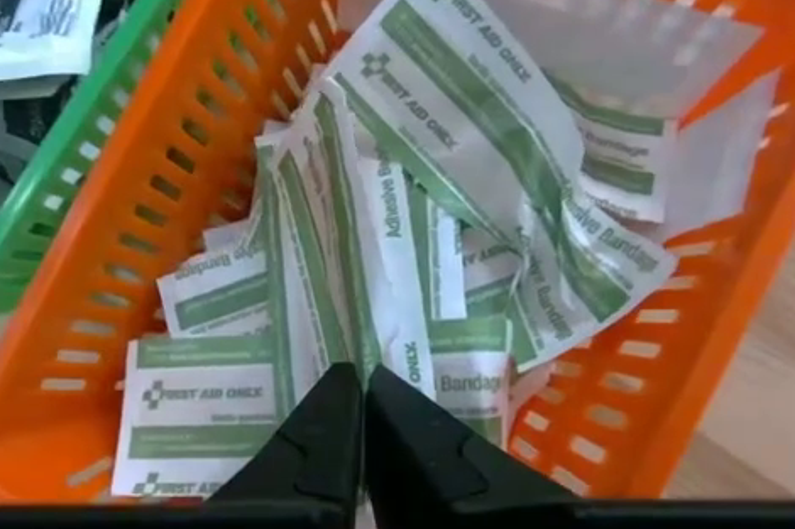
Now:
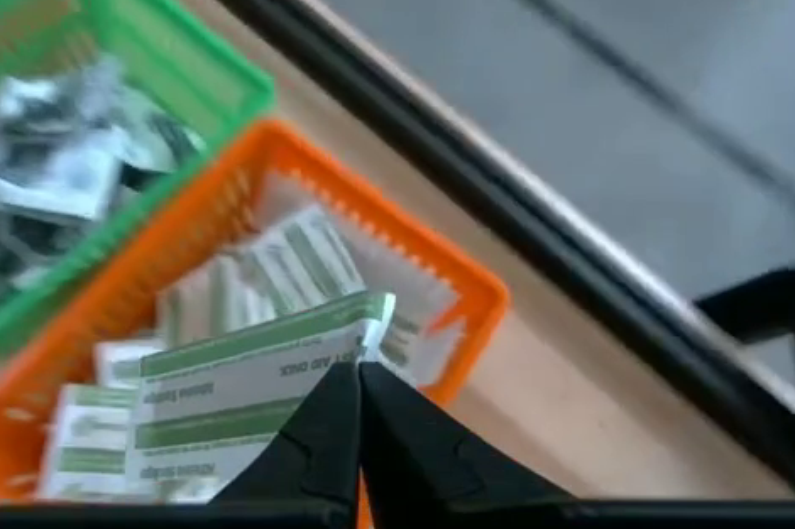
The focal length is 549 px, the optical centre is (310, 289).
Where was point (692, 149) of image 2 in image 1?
out of view
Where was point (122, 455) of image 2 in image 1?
[199, 431]
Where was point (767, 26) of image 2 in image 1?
out of view
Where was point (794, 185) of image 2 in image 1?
out of view
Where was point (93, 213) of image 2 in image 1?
[81, 64]
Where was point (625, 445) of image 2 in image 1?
out of view
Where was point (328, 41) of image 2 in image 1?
out of view
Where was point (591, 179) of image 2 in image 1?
out of view
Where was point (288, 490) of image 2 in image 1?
on the gripper
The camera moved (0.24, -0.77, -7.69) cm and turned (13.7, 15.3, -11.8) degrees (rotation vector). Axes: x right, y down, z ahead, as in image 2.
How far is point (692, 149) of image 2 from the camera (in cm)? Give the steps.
Match in image 1: out of view, so can't triangulate
Depth by eye ≈ 116.0 cm
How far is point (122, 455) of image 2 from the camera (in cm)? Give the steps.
Match in image 1: (199, 431)
Lens distortion: small
Corrected for the turn = (199, 431) rotated by (-13.7, -15.3, 11.8) degrees = (-36, 559)
Parallax in x = -36 - 122 = -158 px
Pixels from centre = -36 - 310 = -346 px
Depth = (focal length · move right - pixels from centre · move ahead) / parallax = (549 · 0.24 - (-346) · (-7.69)) / (-158) = (131.76 - 2660.74) / (-158) = -2528.98 / (-158) = 16.0 cm
